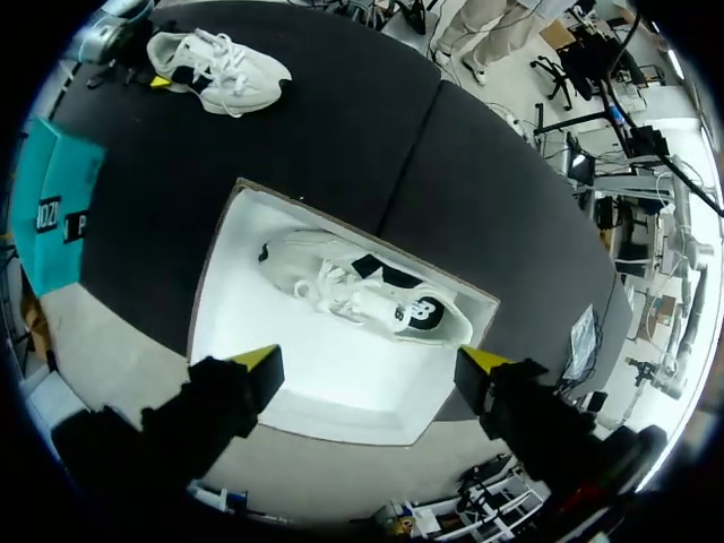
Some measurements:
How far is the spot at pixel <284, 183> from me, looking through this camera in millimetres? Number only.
316
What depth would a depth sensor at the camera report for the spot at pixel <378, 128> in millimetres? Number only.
334
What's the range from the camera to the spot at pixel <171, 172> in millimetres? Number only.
262
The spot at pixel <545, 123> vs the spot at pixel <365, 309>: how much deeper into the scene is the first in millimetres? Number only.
1044
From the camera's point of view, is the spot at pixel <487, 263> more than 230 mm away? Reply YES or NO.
YES
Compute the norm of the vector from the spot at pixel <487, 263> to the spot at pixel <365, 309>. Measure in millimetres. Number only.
279
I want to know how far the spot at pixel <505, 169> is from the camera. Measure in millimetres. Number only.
403
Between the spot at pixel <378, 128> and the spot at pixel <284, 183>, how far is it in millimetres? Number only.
171
